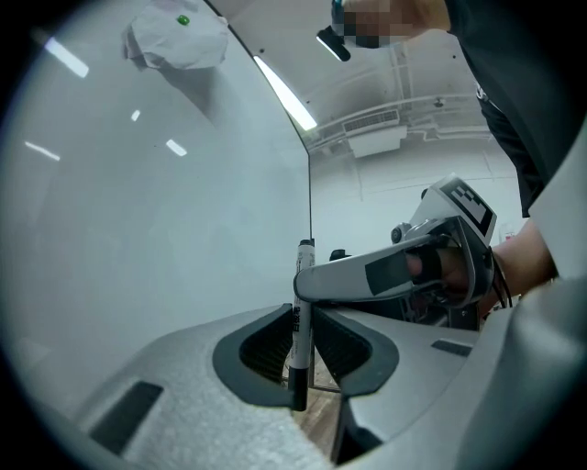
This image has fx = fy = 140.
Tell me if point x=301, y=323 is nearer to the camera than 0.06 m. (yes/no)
no

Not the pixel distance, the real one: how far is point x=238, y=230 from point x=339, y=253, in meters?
roughly 2.331 m

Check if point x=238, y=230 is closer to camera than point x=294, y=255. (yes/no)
yes

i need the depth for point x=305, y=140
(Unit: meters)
roughly 2.500 m

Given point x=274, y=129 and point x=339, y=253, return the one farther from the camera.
point x=339, y=253

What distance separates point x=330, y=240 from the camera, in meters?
roughly 2.631 m

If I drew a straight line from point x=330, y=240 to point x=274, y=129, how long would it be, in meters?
roughly 2.366 m

